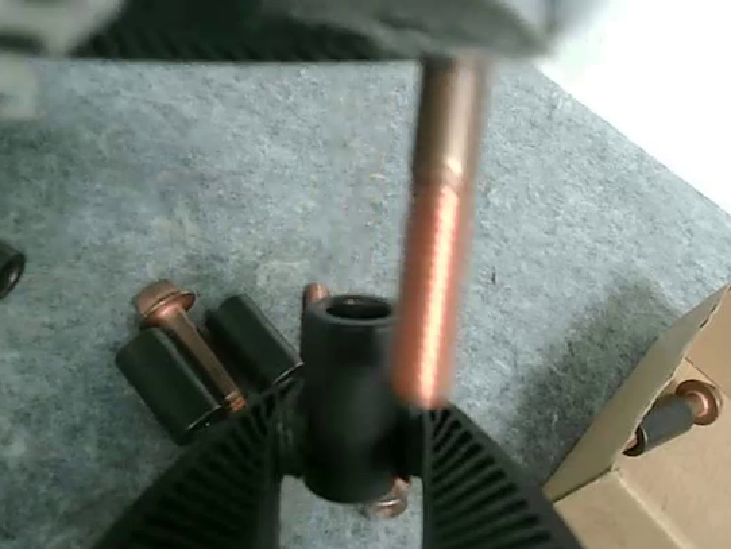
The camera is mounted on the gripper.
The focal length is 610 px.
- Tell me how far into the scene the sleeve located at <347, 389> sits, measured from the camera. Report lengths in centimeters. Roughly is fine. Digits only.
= 11
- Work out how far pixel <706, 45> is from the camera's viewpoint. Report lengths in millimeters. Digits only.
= 370
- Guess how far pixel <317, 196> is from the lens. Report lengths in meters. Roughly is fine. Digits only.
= 0.27
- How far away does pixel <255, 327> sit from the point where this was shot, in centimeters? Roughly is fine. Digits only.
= 20
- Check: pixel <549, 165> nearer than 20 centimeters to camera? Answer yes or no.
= no
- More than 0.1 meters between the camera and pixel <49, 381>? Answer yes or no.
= yes
